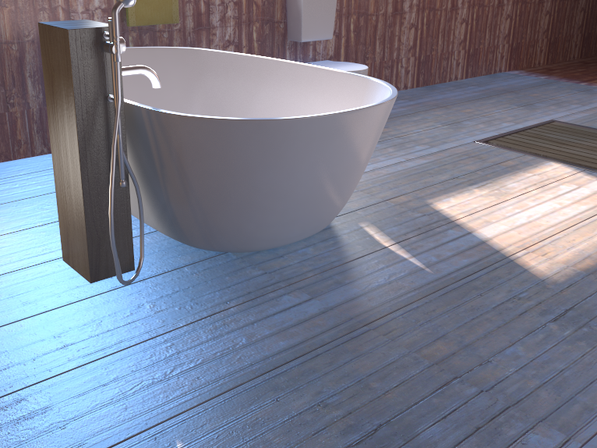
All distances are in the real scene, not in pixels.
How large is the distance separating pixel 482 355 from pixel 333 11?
11.7 ft

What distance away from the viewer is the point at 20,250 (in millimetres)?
2901

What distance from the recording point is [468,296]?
8.58 ft

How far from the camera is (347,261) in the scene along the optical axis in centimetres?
288

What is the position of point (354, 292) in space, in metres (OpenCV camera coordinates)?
(0.21, 0.26, 2.63)

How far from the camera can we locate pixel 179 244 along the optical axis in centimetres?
299

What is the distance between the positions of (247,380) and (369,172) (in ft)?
6.99

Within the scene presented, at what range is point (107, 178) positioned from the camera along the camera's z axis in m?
2.55

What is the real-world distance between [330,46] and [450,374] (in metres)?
3.84

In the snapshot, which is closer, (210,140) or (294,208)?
(210,140)

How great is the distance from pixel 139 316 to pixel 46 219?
108 cm

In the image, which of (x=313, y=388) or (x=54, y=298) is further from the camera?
(x=54, y=298)

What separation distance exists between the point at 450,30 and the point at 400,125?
1.89 meters

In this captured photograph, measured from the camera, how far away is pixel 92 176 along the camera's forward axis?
2502 millimetres

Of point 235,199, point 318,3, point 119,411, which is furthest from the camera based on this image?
point 318,3

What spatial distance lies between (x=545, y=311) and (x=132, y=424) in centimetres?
150

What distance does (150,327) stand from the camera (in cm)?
235

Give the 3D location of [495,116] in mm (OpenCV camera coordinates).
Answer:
(1511, -825, 5338)

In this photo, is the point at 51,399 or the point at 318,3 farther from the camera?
the point at 318,3

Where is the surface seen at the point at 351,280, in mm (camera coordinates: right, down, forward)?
(204, 219, 2715)

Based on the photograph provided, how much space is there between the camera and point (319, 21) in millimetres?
5115

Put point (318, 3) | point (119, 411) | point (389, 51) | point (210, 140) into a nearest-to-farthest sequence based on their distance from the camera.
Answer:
point (119, 411)
point (210, 140)
point (318, 3)
point (389, 51)

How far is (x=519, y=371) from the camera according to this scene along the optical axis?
2.18 meters
